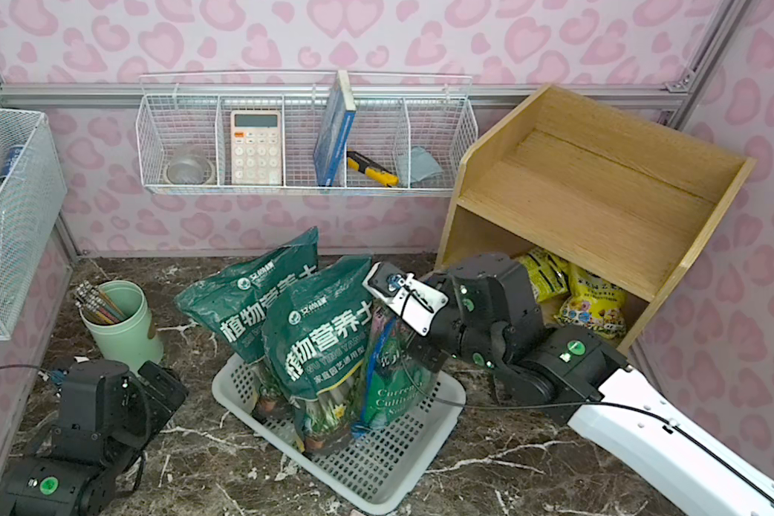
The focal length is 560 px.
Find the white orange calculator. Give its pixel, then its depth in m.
(255, 134), 0.955 m
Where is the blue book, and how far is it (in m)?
(335, 129), 0.881 m
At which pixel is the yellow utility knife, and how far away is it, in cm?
(373, 169), 98.6 cm
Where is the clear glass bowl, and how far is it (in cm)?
(178, 171), 98.4 cm
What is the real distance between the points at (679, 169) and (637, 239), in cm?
14.9
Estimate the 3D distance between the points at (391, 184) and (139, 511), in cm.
68.3
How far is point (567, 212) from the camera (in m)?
0.84
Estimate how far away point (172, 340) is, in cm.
108.9
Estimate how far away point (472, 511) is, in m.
0.88
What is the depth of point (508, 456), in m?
0.93
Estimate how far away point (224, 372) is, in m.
0.92
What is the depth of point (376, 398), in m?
0.78
